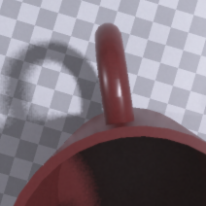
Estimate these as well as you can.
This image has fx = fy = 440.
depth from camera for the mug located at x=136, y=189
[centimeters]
22.8cm

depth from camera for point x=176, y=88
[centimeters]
22.9cm

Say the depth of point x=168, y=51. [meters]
0.228m

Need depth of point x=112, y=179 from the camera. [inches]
9.0in

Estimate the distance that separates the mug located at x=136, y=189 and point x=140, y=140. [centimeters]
2.5cm

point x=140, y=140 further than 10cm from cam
yes

